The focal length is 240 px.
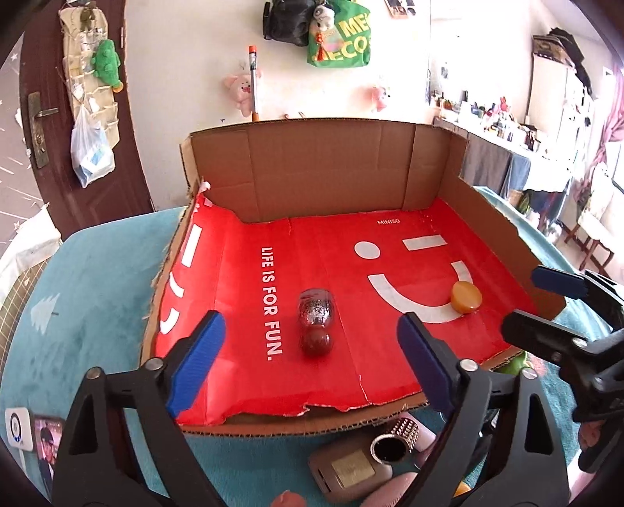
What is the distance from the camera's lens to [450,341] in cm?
18.8

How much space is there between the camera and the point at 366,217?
1.105 ft

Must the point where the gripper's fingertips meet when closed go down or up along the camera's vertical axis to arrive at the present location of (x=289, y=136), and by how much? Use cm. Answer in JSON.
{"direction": "up", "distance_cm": 16.6}

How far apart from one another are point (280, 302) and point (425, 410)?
0.166 m

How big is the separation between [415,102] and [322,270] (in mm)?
1497

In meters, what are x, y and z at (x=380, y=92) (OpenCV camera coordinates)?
(0.390, -0.864, 1.085)

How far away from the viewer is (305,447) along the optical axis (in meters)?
0.128

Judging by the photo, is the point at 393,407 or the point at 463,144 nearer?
the point at 393,407

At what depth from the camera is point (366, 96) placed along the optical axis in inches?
45.21

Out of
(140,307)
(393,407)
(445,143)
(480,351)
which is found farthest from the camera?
(445,143)

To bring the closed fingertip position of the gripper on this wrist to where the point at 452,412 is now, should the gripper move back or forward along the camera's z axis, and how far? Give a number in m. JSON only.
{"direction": "back", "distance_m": 0.081}

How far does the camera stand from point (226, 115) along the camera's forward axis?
1.078 metres

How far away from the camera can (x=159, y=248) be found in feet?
0.951

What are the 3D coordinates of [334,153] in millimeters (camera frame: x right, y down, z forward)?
(30, -118, 280)

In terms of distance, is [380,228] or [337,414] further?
[380,228]

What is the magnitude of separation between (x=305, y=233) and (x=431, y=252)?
16.8 centimetres

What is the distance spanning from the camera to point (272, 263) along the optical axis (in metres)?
0.268

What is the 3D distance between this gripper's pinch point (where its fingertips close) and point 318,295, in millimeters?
68

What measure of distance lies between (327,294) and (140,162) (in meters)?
1.466

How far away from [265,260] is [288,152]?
5.14 inches

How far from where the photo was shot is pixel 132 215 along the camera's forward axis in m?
1.010

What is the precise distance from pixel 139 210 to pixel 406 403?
1.460m

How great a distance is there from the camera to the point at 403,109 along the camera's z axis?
1.232m

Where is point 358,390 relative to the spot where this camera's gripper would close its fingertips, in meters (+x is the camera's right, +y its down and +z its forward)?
(0.038, 0.073, 0.028)

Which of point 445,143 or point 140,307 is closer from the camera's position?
point 140,307

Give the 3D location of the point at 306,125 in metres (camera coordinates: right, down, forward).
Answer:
(-0.004, -0.142, 0.252)

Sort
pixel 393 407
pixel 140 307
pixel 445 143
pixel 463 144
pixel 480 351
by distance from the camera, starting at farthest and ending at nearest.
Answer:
pixel 445 143
pixel 463 144
pixel 140 307
pixel 480 351
pixel 393 407
